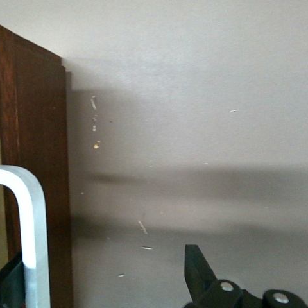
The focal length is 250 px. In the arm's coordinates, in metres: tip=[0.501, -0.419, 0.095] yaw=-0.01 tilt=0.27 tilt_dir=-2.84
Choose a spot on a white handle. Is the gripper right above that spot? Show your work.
White handle: at (31, 224)
Where the gripper would land: (142, 199)
Offset right in the picture ≈ -0.027 m
Offset up in the picture ≈ 0.036 m, after correcting for the viewing angle (in raw pixels, the point is below the landing spot)
Picture right, in the arm's axes = (cos(yaw), sin(yaw)) = (cos(-0.01), sin(-0.01)) = (1.000, -0.010)
Picture up, in the arm's axes = (-sin(yaw), cos(yaw)) = (0.010, 1.000)
Move = offset right × picture right + offset up × picture up = -0.027 × (1.000, -0.010) + 0.036 × (0.010, 1.000) = (-0.027, 0.036) m
New position = tip + move = (0.501, -0.419) + (-0.027, 0.036) = (0.474, -0.383) m
Distance to move = √((-0.027)² + 0.036²) = 0.045 m
Lined up (within 0.02 m)? 0.045 ≥ 0.02, so no
